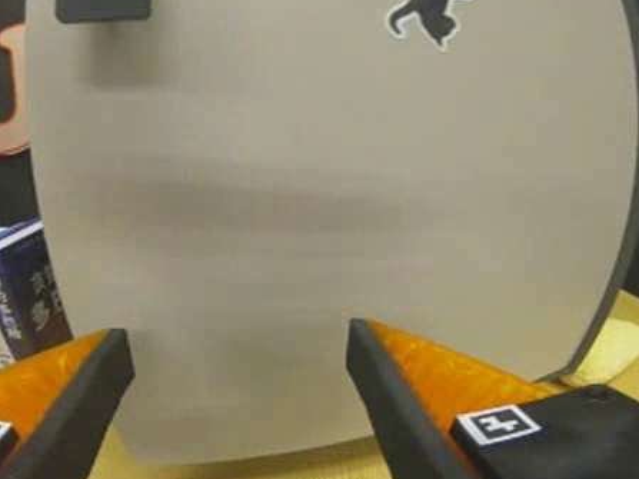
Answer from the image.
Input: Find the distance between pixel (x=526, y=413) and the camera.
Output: around 9.3 centimetres
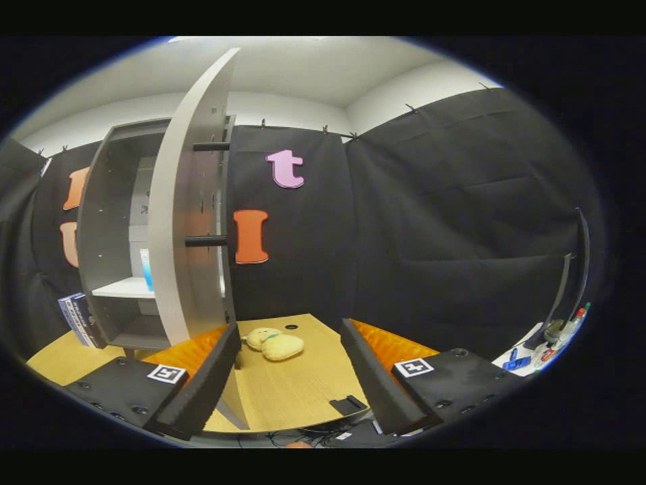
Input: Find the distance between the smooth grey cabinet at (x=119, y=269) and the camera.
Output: around 50.2 centimetres
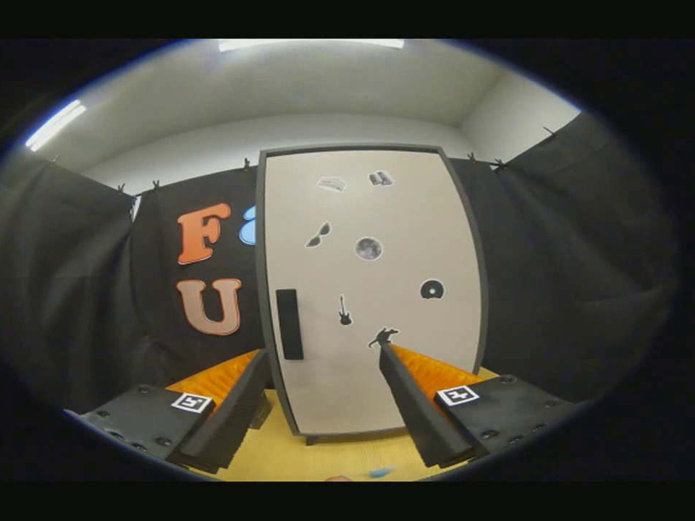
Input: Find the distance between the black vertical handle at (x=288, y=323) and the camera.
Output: around 35.5 centimetres
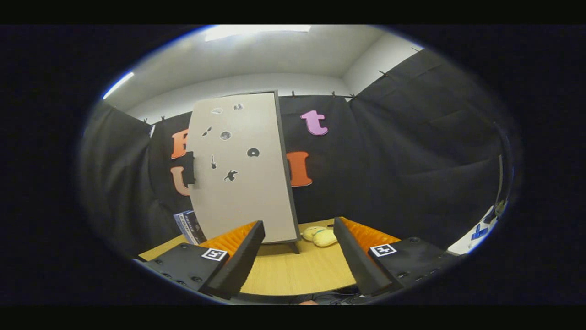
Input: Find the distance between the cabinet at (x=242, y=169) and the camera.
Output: around 51.8 centimetres
